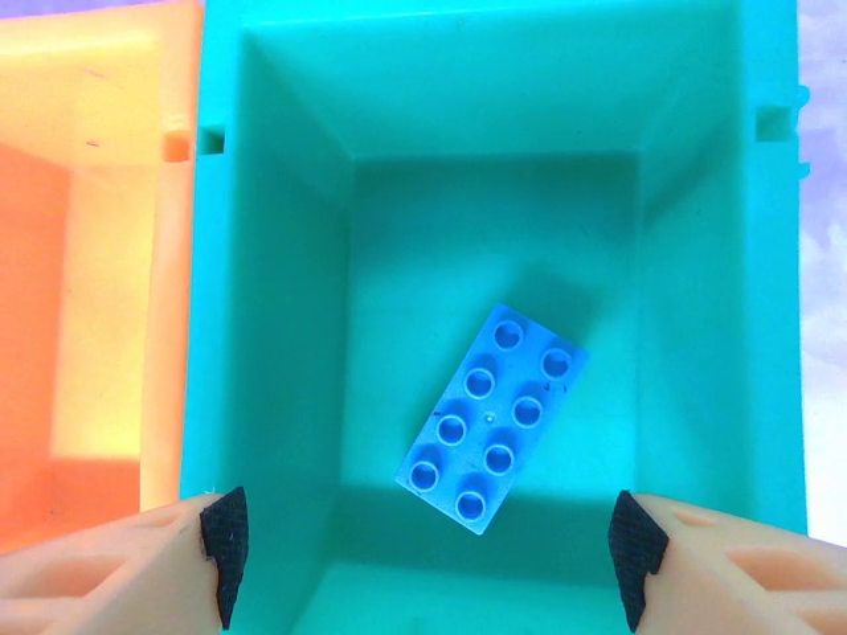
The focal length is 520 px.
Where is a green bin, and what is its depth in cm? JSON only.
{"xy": [278, 263], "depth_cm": 13.4}
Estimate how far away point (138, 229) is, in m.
0.20
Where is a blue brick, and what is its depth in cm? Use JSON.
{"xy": [492, 416], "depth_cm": 15.4}
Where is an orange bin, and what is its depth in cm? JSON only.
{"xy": [93, 263], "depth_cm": 20.9}
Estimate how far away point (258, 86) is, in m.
0.12
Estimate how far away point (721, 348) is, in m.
0.11
